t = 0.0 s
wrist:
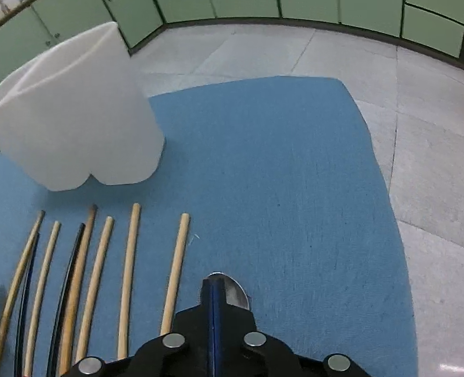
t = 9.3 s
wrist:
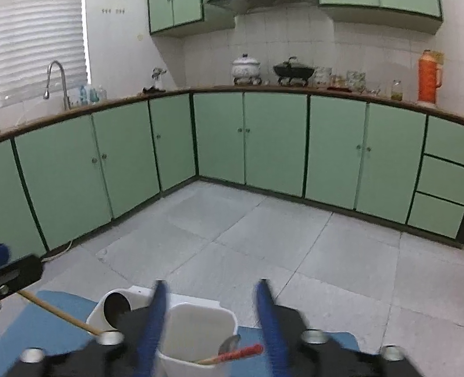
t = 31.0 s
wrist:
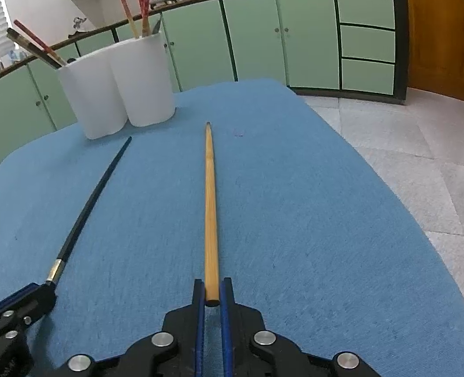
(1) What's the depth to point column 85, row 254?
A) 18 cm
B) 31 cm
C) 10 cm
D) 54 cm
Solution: A) 18 cm
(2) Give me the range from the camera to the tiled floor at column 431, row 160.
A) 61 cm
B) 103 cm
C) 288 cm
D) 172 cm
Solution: B) 103 cm
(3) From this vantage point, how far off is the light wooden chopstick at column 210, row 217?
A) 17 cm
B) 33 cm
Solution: A) 17 cm
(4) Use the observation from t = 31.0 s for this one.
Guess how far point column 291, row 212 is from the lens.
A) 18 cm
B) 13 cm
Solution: A) 18 cm
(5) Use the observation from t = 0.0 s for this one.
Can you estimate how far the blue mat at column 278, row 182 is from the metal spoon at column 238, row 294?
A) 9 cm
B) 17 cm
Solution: A) 9 cm
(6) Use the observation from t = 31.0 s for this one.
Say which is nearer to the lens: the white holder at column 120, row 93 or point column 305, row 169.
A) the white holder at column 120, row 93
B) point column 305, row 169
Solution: B) point column 305, row 169
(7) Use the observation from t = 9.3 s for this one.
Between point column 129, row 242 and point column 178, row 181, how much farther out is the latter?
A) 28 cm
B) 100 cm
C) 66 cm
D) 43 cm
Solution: C) 66 cm
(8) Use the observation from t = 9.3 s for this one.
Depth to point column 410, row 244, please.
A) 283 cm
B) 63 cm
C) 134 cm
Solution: C) 134 cm
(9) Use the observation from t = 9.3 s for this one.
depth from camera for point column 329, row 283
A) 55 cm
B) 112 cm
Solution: B) 112 cm
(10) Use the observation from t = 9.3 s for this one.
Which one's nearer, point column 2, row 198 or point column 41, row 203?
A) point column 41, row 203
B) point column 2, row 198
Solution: B) point column 2, row 198
